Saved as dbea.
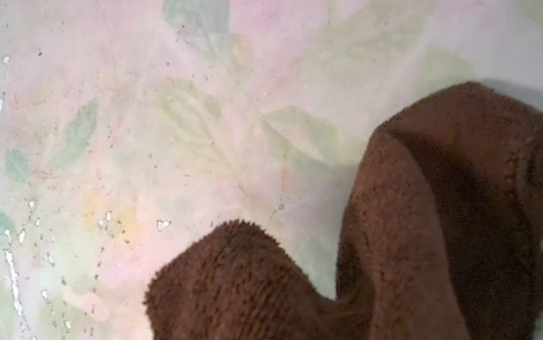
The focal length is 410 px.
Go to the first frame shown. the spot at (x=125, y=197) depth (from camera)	18.8 cm
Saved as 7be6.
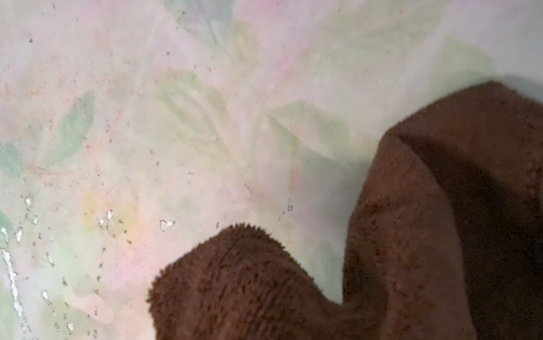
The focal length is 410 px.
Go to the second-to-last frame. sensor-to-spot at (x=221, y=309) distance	7.9 cm
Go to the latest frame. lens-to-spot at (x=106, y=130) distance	19.1 cm
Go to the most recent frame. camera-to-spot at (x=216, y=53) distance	18.3 cm
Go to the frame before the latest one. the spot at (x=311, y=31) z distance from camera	18.3 cm
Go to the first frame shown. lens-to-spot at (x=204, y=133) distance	18.5 cm
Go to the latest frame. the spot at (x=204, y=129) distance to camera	17.7 cm
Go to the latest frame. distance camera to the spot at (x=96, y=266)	17.9 cm
